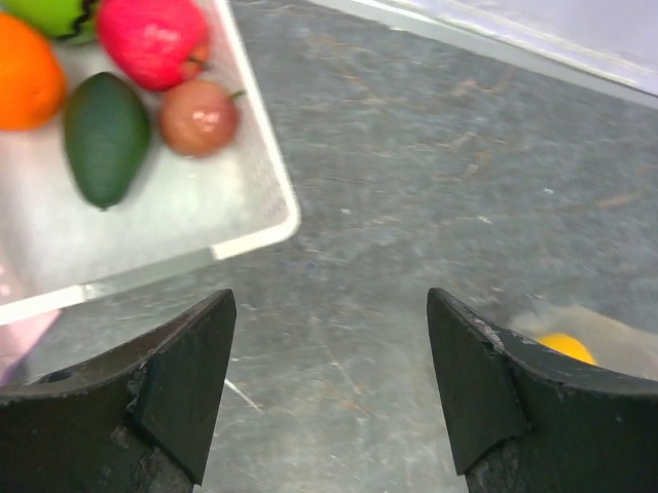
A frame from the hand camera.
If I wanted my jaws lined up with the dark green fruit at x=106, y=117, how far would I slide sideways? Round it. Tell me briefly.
0.16 m left.
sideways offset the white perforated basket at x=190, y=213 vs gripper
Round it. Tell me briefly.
I'd say 0.12 m left.
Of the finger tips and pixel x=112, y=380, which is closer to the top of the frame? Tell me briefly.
The finger tips are nearer the top of the frame than pixel x=112, y=380.
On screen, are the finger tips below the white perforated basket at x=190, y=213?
Yes.
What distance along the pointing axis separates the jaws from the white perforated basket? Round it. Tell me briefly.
0.16 m along the approach axis.
